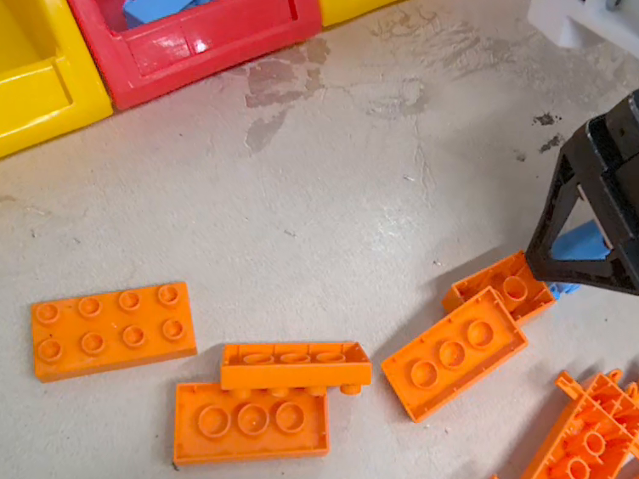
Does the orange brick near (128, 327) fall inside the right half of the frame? No.
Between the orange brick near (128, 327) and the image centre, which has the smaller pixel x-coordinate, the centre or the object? The object.
